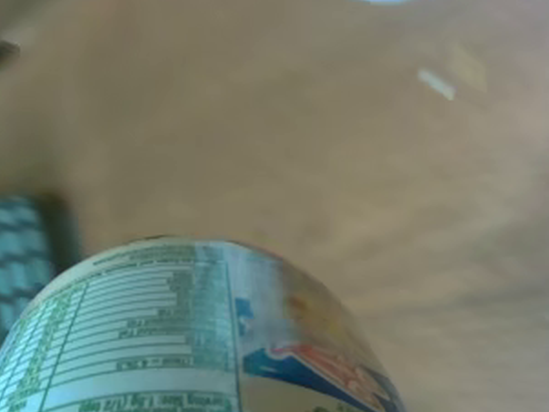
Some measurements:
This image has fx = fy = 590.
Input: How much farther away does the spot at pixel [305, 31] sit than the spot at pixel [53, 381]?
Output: 27.7 cm.
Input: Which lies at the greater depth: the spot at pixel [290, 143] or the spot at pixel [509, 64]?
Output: The spot at pixel [290, 143].
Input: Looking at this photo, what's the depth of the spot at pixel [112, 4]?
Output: 49.9 cm.
